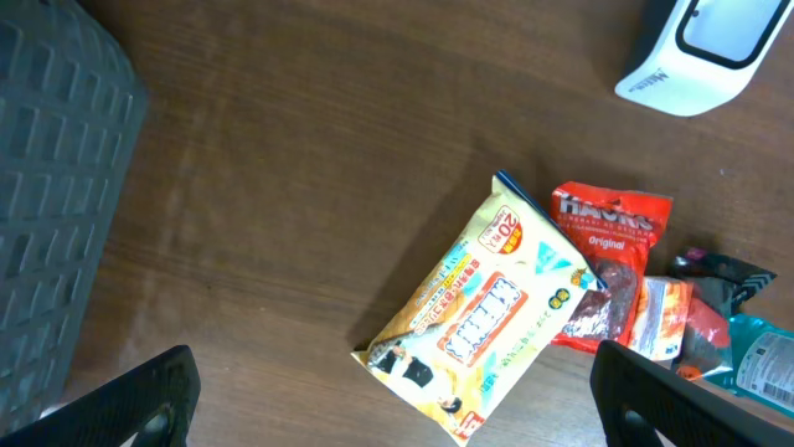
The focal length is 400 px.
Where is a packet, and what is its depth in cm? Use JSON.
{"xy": [489, 308], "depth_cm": 34.7}
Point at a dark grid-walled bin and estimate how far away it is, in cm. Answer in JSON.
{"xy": [72, 94], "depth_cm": 24.5}
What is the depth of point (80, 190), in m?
0.288
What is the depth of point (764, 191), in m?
0.411
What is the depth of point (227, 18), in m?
0.362
